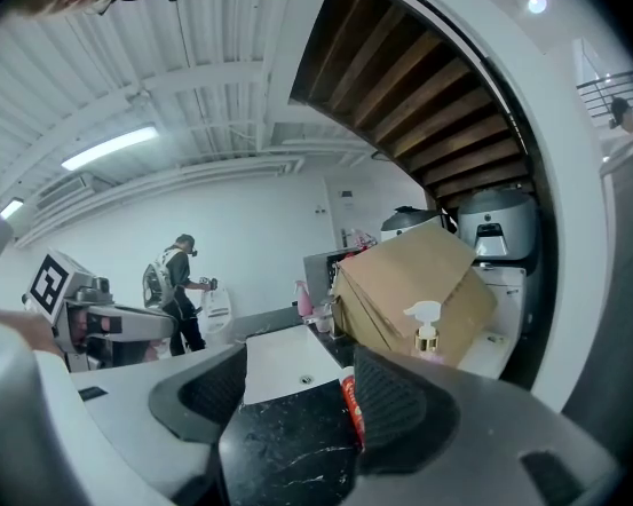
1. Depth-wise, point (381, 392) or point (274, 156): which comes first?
point (381, 392)
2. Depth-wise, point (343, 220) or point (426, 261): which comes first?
point (426, 261)
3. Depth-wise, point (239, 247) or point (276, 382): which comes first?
point (276, 382)
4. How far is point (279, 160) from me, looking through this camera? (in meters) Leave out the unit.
2.31
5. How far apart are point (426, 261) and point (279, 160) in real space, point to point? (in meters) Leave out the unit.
2.42
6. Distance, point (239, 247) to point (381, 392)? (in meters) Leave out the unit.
2.66
